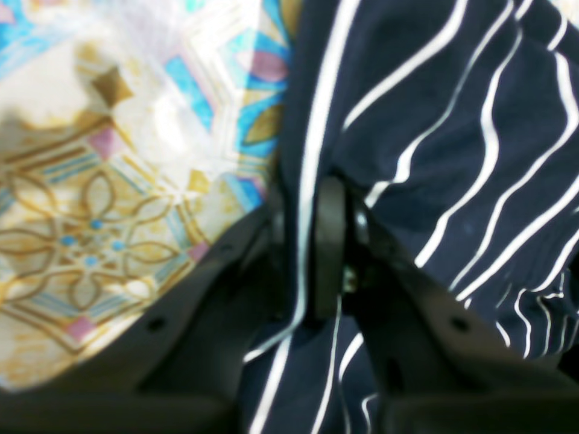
<question>Tell me if pixel (164,221) is nearer to the camera than 23 centimetres.</question>
<answer>yes</answer>
<question>Quick one: depth of pixel (99,29)? No need to be exact.</question>
<answer>roughly 9 centimetres</answer>
<question>Roughly how much farther back than pixel (65,89) is pixel (142,282)? No need to be exact.</question>
<answer>roughly 3 centimetres</answer>
<question>From where this photo was taken, how far away is pixel (160,108)? No need to be exact.</question>
<answer>roughly 10 centimetres</answer>
<question>Looking at this photo, what's the depth of pixel (22,344)? No need to be exact.</question>
<answer>roughly 11 centimetres</answer>
<question>Give me the depth of pixel (154,125). No need to be exact.</question>
<answer>roughly 10 centimetres</answer>
